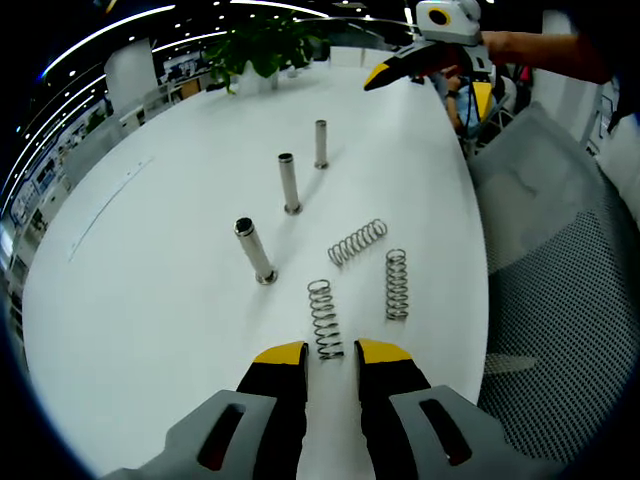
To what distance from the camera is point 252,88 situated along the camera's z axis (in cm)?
51.2

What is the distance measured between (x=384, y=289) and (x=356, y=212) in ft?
0.26

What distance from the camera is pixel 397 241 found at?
0.18 m

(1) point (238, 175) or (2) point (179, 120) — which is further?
(2) point (179, 120)

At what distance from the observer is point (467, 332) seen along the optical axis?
12.7 cm

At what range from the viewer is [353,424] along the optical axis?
3.74 inches

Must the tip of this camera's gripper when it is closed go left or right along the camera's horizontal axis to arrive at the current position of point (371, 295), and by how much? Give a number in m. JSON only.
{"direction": "right", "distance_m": 0.028}

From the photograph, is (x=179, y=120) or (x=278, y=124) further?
(x=179, y=120)

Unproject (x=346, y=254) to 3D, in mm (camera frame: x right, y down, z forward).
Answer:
(15, 9, 171)

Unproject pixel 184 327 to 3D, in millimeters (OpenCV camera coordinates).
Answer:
(-112, 66, 129)

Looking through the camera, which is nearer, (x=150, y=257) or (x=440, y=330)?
(x=440, y=330)

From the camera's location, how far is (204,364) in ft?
0.38

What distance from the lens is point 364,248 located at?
174 millimetres

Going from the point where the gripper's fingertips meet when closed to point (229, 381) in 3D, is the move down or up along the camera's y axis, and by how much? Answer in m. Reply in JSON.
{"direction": "down", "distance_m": 0.034}

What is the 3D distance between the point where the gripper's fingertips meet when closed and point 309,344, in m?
0.02

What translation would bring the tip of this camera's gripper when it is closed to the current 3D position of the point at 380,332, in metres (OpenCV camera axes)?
(0.032, 0.002, 0.017)

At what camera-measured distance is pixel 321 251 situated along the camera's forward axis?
17.3 centimetres

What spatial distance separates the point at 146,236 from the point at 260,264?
178mm

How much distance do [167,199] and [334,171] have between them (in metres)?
0.23

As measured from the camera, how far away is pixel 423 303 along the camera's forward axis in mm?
144

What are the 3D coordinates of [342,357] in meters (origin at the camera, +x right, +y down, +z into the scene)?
(0.010, 0.074, 0.123)

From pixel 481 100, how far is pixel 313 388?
0.27 metres

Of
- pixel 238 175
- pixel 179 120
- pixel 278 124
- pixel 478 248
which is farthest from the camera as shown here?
pixel 179 120

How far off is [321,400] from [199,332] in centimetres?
10.0

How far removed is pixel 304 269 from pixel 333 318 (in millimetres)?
45

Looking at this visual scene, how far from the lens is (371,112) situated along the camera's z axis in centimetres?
38.3

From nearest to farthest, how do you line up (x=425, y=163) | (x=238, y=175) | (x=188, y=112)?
(x=238, y=175)
(x=425, y=163)
(x=188, y=112)
